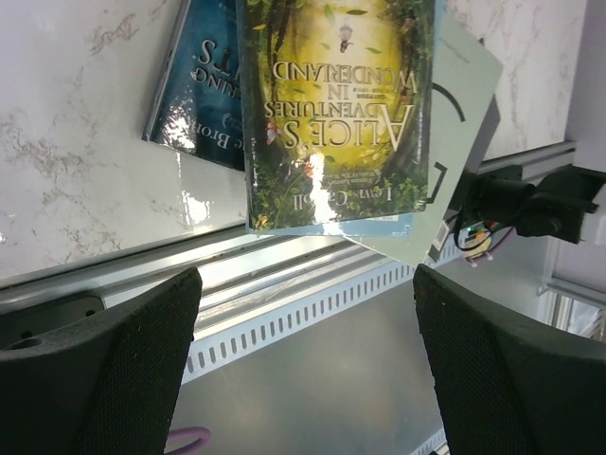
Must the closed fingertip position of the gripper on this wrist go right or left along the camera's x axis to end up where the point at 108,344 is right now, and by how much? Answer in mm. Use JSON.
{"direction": "left", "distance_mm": 43}

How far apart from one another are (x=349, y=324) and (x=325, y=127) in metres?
0.28

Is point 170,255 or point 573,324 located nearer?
point 170,255

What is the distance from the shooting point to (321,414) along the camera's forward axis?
46.7 centimetres

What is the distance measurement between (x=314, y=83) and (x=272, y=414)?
1.163 ft

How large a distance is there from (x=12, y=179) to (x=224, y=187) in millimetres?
147

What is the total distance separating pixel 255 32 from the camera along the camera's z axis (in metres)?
0.23

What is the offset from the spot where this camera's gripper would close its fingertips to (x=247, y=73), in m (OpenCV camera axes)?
(-0.037, -0.117, 0.084)

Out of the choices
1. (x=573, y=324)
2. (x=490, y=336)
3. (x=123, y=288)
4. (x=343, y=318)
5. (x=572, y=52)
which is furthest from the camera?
(x=573, y=324)

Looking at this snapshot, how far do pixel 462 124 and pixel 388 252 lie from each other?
0.14 m

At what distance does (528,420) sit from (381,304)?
417 millimetres

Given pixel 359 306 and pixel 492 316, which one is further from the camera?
pixel 359 306

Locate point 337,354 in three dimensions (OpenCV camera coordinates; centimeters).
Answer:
(3.6, 15.4, 45.7)

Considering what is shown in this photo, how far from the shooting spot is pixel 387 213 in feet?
0.98

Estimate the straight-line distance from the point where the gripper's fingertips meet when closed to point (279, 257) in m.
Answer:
0.23

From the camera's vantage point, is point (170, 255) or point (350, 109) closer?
point (350, 109)

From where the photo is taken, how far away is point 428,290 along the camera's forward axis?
13.0cm

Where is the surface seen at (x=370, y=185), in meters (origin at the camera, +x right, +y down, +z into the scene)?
(0.048, -0.034, 0.285)

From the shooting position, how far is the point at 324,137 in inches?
10.29

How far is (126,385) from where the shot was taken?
9.1 cm

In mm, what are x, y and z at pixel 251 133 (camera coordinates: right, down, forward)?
(-37, -62, 242)

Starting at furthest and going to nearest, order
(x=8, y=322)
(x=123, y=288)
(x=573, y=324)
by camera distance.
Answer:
1. (x=573, y=324)
2. (x=123, y=288)
3. (x=8, y=322)

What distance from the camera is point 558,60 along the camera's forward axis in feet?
1.93

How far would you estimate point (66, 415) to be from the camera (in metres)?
0.07

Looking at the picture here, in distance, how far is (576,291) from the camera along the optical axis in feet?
2.44

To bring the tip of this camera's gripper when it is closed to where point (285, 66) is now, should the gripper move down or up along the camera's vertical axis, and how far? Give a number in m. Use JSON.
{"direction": "up", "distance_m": 0.124}

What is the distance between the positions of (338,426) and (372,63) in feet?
1.46
